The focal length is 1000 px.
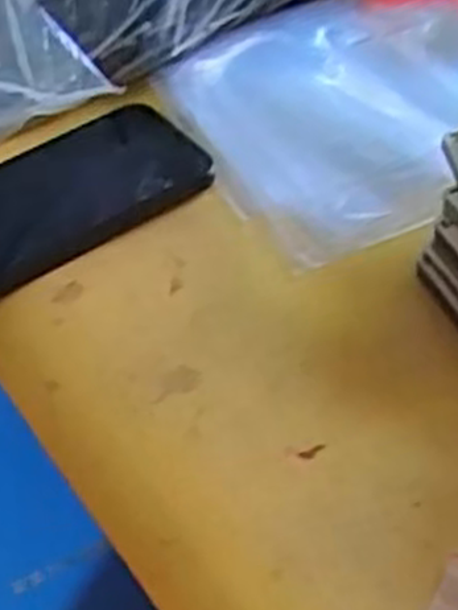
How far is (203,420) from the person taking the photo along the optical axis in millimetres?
419

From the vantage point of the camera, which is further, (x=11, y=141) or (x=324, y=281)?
(x=11, y=141)

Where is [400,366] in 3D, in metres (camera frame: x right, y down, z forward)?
(0.075, 0.027, 0.438)

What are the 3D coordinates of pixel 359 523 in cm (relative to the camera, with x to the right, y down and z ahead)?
(5.0, 8.4, 37.8)

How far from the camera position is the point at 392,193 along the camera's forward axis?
1.681 ft

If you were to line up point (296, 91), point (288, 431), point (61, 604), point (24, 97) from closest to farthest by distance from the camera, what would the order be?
1. point (288, 431)
2. point (24, 97)
3. point (296, 91)
4. point (61, 604)

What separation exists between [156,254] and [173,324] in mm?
50

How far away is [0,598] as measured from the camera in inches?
30.58

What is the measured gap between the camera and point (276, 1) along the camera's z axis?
2.018 feet

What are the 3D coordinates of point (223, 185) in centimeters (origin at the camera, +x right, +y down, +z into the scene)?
(-0.2, -5.9, 52.0)

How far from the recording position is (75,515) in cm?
78.9

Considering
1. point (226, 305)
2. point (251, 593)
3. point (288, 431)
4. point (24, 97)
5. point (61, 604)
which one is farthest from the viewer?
point (61, 604)

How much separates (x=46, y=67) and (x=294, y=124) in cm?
13.4

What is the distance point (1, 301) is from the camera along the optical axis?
482 millimetres

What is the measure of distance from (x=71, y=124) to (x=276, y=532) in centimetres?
27.8

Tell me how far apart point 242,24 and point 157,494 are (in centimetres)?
31.7

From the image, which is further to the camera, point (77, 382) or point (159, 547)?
point (77, 382)

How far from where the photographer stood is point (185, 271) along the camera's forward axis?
0.485 meters

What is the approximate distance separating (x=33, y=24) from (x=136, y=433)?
228 mm

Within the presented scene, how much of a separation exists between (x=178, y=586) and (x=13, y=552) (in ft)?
1.480

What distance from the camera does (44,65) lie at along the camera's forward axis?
0.534 meters

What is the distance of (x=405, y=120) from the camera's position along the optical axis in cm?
55.6
